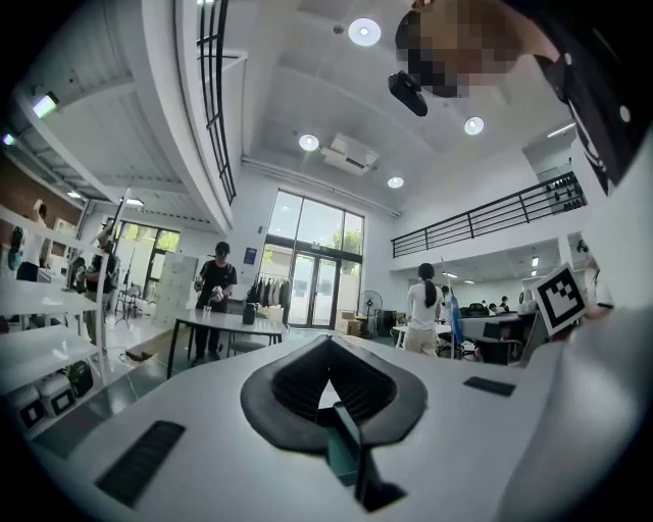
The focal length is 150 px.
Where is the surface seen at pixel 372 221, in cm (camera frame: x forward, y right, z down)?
(585.4, 177.0, -150.7)

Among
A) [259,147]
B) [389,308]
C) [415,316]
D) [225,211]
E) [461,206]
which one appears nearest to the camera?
[415,316]

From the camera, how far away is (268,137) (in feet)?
12.95

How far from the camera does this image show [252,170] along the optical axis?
421.9cm

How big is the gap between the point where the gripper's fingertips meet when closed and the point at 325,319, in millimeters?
4938

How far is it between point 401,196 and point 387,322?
5.13 meters

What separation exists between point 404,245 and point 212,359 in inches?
243.17

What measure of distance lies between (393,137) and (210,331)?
20.828 feet

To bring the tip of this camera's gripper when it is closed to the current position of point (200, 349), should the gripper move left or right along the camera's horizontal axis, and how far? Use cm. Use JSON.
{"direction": "left", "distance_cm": 174.9}

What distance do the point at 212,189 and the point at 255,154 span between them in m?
3.01

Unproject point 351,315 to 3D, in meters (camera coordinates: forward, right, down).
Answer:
(4.522, 0.716, 1.713)

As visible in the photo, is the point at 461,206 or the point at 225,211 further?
the point at 461,206

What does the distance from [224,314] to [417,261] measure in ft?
17.32

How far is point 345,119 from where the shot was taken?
11.352ft

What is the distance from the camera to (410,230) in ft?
17.30

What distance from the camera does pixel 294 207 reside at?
4.85m

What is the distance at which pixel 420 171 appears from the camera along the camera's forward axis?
473.1 centimetres

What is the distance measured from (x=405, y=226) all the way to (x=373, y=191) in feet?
6.21

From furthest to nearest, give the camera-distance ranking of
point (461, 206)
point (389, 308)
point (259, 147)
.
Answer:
1. point (389, 308)
2. point (259, 147)
3. point (461, 206)

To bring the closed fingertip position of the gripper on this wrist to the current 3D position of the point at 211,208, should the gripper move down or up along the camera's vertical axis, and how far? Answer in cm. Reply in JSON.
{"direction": "up", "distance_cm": 98.1}

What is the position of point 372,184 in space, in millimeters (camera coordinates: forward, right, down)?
(5667, 1792, -3041)

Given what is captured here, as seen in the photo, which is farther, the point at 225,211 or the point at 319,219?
the point at 319,219

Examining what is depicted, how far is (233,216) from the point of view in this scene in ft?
12.38

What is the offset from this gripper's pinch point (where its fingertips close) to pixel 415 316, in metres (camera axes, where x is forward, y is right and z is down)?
(1.323, 0.910, 0.544)

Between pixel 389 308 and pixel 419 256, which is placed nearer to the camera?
pixel 419 256

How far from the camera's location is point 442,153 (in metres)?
3.81

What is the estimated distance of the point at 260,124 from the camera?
11.271 feet
